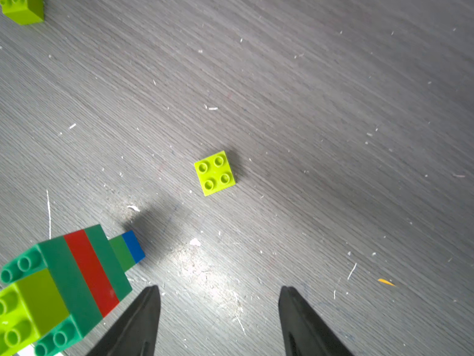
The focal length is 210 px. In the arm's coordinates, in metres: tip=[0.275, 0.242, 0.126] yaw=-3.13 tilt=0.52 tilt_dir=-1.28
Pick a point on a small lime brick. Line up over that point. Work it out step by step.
Small lime brick: at (215, 173)
Going straight down, the gripper lands at: (242, 237)
Gap right in the picture ≈ -0.024 m
Gap up in the picture ≈ 0.059 m
Picture right, in the arm's axes = (cos(yaw), sin(yaw)) = (cos(-3.13), sin(-3.13)) = (-1.000, -0.012)
Picture up, in the arm's axes = (-sin(yaw), cos(yaw)) = (0.012, -1.000)
Move = gap right · picture right + gap up · picture up = -0.024 · (-1.000, -0.012) + 0.059 · (0.012, -1.000) = (0.025, -0.059) m
Target = tip + move = (0.275, 0.242) + (0.025, -0.059) = (0.300, 0.183) m
Length of the move = √(0.025² + (-0.059)²) = 0.064 m
Lined up before the move (within 0.02 m)? 0.064 ≥ 0.02, so no
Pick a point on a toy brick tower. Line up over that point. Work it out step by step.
Toy brick tower: at (67, 286)
Going straight down, the gripper lands at: (242, 237)
Gap right in the picture ≈ -0.106 m
Gap up in the picture ≈ -0.014 m
Picture right, in the arm's axes = (cos(yaw), sin(yaw)) = (cos(-3.13), sin(-3.13)) = (-1.000, -0.012)
Picture up, in the arm's axes = (-sin(yaw), cos(yaw)) = (0.012, -1.000)
Move = gap right · picture right + gap up · picture up = -0.106 · (-1.000, -0.012) + (-0.014) · (0.012, -1.000) = (0.106, 0.015) m
Target = tip + move = (0.275, 0.242) + (0.106, 0.015) = (0.381, 0.257) m
Length of the move = √(0.106² + 0.015²) = 0.107 m
Lined up before the move (within 0.02 m)? 0.107 ≥ 0.02, so no
